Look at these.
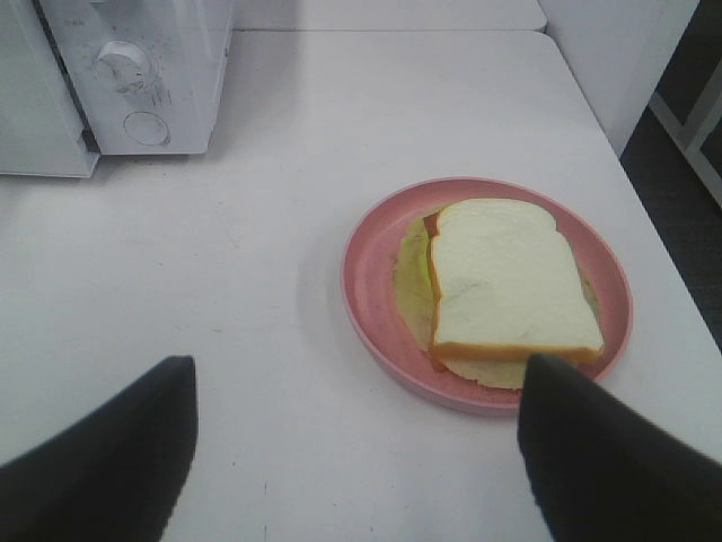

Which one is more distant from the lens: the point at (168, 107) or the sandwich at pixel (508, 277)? the point at (168, 107)
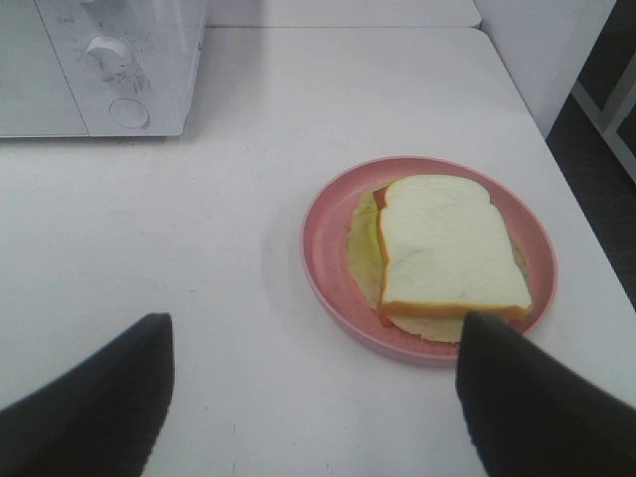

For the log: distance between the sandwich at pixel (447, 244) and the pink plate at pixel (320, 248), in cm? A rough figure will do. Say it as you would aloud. eleven centimetres
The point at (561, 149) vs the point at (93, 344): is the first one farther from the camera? yes
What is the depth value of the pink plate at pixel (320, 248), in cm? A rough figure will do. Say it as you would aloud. forty-three centimetres
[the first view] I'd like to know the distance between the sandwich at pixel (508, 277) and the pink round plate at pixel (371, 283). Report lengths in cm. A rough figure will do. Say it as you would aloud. ten centimetres
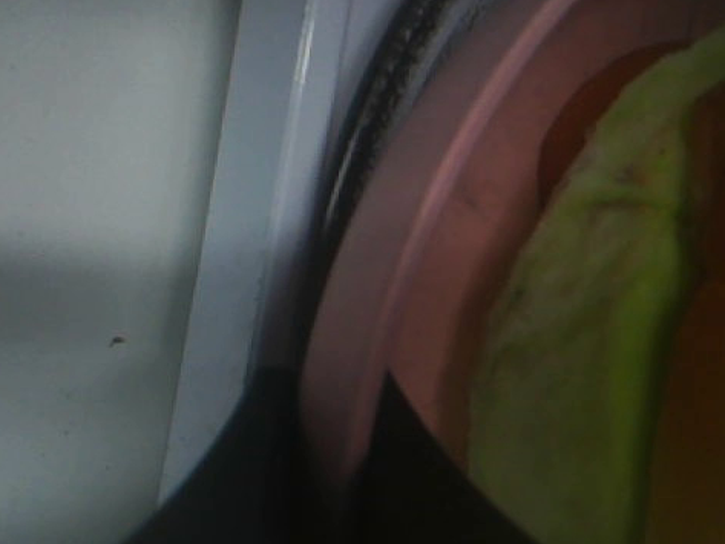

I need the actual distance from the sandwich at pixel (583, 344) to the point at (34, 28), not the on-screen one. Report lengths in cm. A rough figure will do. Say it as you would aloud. twelve centimetres
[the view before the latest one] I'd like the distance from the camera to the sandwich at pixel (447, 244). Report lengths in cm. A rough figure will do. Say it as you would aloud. thirty-nine centimetres
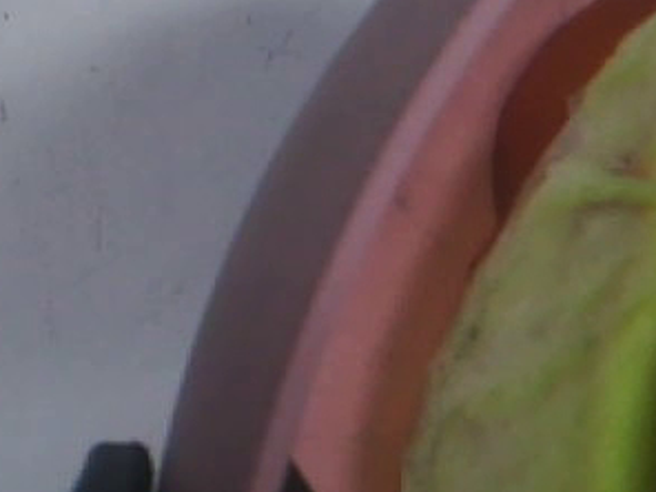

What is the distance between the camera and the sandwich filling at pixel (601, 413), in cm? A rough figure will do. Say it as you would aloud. thirteen centimetres
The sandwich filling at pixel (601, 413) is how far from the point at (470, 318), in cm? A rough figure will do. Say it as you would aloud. two centimetres
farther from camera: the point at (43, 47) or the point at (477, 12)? the point at (43, 47)
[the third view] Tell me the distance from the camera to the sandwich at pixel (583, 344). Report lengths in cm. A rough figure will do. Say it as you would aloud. fourteen centimetres
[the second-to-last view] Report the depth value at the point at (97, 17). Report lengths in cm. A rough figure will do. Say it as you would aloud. sixteen centimetres
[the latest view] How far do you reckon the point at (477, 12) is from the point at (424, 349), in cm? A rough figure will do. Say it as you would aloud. five centimetres
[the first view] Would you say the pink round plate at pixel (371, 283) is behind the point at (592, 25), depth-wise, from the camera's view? no
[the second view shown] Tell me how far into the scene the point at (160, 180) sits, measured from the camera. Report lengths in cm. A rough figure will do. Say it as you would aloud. forty-nine centimetres
